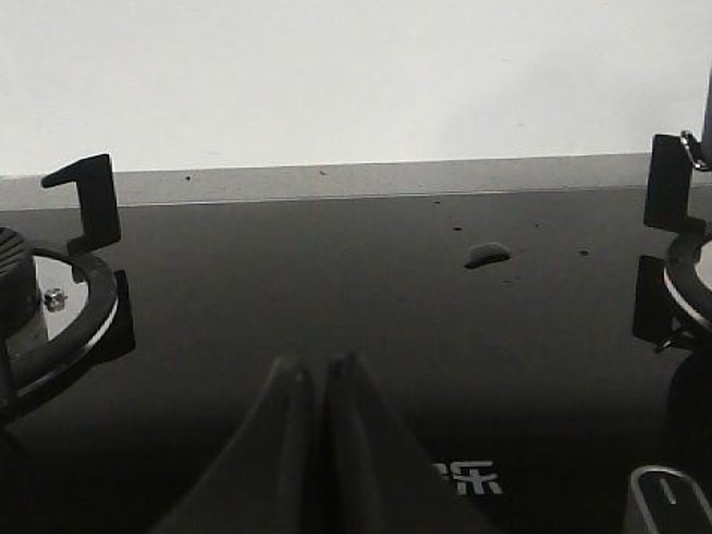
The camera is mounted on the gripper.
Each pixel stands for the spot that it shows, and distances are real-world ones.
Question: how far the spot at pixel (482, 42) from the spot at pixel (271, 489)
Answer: 507 mm

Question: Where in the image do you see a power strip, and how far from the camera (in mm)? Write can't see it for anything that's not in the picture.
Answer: can't see it

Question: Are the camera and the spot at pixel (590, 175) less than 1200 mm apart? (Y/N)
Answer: Y

